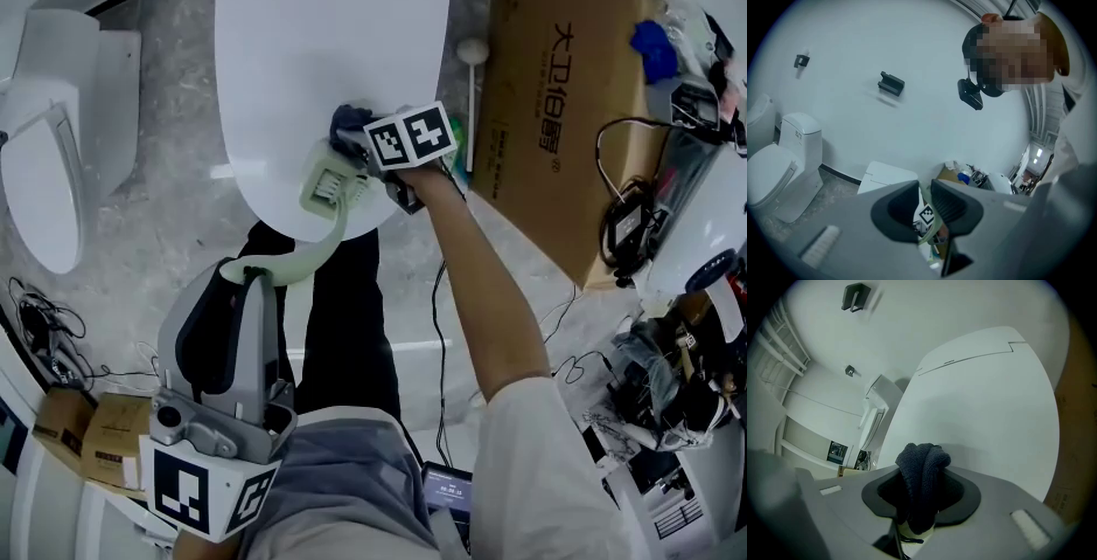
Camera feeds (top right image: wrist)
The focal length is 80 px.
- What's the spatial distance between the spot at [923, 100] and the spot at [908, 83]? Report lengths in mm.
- ~174 millimeters.
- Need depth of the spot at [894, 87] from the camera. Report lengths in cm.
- ~51.6 centimeters.
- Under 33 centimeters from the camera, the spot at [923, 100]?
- No.
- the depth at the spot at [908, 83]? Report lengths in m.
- ~0.547 meters.
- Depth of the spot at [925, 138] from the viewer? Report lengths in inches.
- ~28.9 inches.
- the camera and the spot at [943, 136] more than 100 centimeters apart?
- No.
